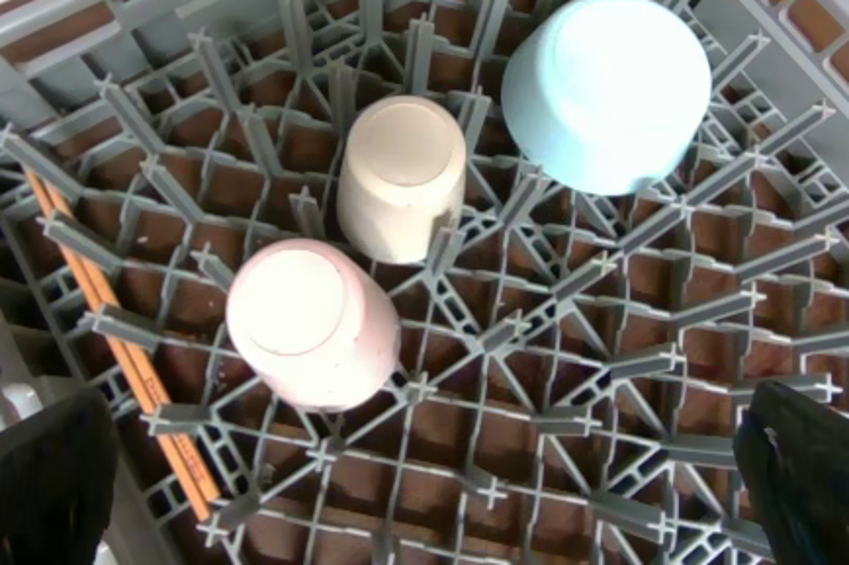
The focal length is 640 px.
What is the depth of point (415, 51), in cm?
36.6
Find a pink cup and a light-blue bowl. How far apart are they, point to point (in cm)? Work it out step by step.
Pink cup: at (312, 313), depth ≈ 25.3 cm
Light-blue bowl: at (607, 73), depth ≈ 33.6 cm
Offset in the image plane ≈ 18.3 cm
Depth offset = 33.6 - 25.3 = 8.3 cm
Distance = sqrt(offset in the image plane^2 + depth offset^2) = sqrt(18.3^2 + 8.3^2) = 20.1 cm
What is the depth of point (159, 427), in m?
0.324
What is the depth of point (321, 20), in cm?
43.2
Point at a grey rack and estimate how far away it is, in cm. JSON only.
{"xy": [803, 268], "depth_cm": 39.1}
